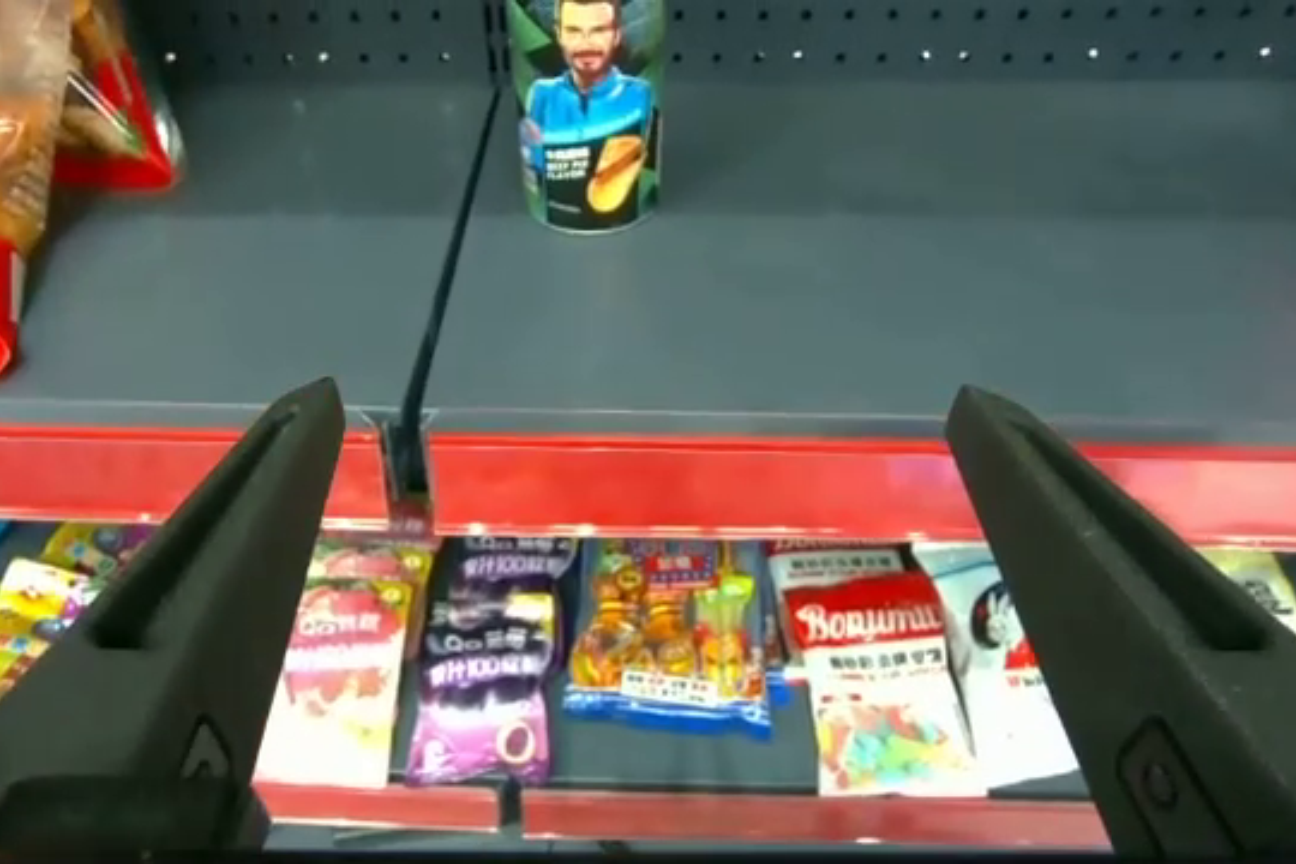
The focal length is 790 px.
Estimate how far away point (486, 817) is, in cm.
60.4
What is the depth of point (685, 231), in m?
0.368
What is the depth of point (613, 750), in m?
0.610
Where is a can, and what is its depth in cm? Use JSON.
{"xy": [584, 44], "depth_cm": 30.4}
